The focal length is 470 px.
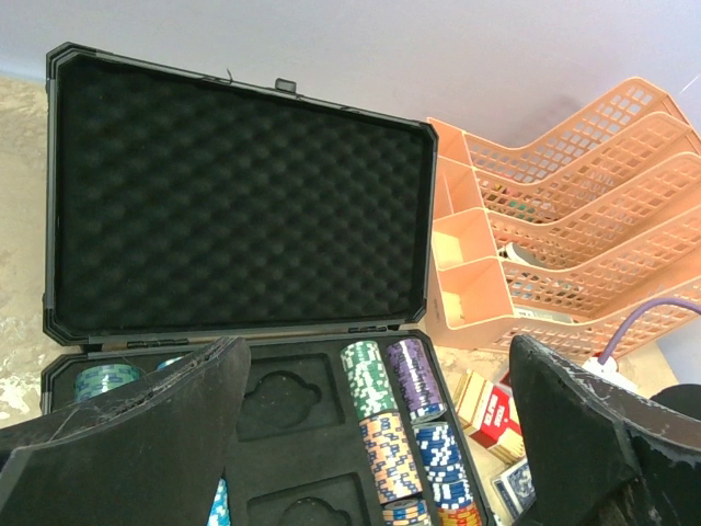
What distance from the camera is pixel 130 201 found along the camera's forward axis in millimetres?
380

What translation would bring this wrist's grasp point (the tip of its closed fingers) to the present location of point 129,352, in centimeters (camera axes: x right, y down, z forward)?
(-17.1, 4.0, 21.8)

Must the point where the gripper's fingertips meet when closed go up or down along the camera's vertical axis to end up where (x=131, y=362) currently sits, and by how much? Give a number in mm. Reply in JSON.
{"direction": "down", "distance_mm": 47}

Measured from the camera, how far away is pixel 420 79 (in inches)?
25.67

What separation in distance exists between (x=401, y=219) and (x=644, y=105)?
0.469 meters

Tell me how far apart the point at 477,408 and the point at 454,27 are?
0.471 metres

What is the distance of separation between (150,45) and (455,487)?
1.844ft

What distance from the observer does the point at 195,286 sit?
0.408 metres

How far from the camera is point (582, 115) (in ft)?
2.246

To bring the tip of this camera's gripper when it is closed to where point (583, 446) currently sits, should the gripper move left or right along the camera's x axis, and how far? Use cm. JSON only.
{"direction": "right", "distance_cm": 3.6}

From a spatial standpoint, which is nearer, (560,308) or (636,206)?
(636,206)

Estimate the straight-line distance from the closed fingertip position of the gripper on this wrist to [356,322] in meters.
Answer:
0.316

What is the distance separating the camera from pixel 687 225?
529mm

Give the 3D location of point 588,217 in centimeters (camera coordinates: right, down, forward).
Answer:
(33.6, -6.4, 63.0)

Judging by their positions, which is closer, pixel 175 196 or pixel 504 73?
pixel 175 196

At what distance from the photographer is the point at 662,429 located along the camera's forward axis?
0.231 feet

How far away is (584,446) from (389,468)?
0.324 meters

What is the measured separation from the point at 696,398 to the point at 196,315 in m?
0.396

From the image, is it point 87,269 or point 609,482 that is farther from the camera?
point 87,269

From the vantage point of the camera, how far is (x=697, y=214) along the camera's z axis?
0.515 metres

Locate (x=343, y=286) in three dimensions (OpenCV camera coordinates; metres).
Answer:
(-0.006, 0.023, 0.473)

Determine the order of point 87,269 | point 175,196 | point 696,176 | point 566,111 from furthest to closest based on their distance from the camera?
point 566,111, point 696,176, point 175,196, point 87,269

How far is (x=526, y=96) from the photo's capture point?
710 millimetres

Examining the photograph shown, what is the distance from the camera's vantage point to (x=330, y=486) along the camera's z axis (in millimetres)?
377

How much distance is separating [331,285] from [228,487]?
0.648 ft

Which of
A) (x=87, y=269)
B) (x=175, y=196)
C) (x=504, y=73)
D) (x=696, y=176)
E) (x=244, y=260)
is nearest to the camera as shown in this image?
(x=87, y=269)

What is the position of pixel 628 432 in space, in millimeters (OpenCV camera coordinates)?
(44, 27, 70)
